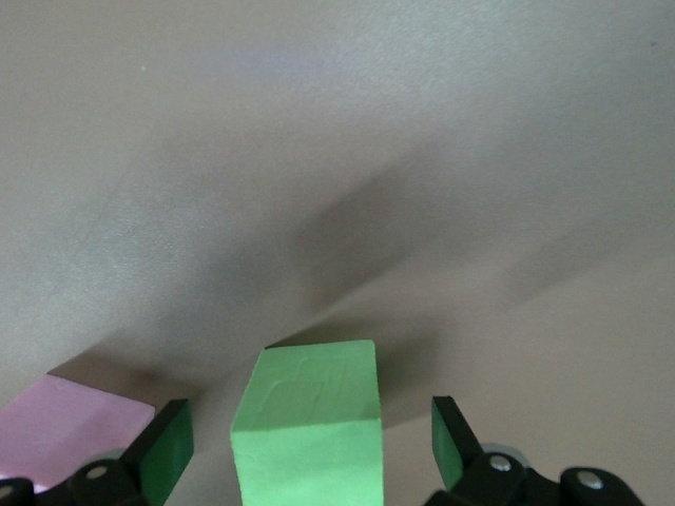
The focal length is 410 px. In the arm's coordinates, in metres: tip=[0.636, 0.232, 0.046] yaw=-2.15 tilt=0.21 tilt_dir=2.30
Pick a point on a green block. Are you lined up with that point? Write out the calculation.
Green block: pixel (306, 436)
Going straight down, the gripper lands at: (313, 403)
Offset right in the picture ~ -0.002 m
Offset up in the picture ~ -0.006 m
Picture right, in the arm's axes = (cos(yaw), sin(yaw)) = (cos(-2.15), sin(-2.15)) = (-0.547, -0.837)
Picture up, in the arm's axes = (-sin(yaw), cos(yaw)) = (0.837, -0.547)
Move = offset right * picture right + offset up * picture up = -0.002 * (-0.547, -0.837) + (-0.006) * (0.837, -0.547) = (-0.004, 0.005) m
Goal = tip + move = (0.636, 0.232) + (-0.004, 0.005) = (0.632, 0.237) m
Distance to move = sqrt((-0.004)**2 + 0.005**2) = 0.006 m
Lined up (within 0.02 m)? 0.006 < 0.02, so yes
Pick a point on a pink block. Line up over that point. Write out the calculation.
Pink block: pixel (61, 422)
Going straight down, the gripper lands at: (313, 403)
Offset right in the picture ~ -0.129 m
Offset up in the picture ~ -0.033 m
Picture right, in the arm's axes = (cos(yaw), sin(yaw)) = (cos(-2.15), sin(-2.15)) = (-0.547, -0.837)
Picture up, in the arm's axes = (-sin(yaw), cos(yaw)) = (0.837, -0.547)
Move = offset right * picture right + offset up * picture up = -0.129 * (-0.547, -0.837) + (-0.033) * (0.837, -0.547) = (0.043, 0.126) m
Goal = tip + move = (0.636, 0.232) + (0.043, 0.126) = (0.679, 0.358) m
Distance to move = sqrt(0.043**2 + 0.126**2) = 0.133 m
Lined up to begin with (within 0.02 m)? 0.133 >= 0.02, so no
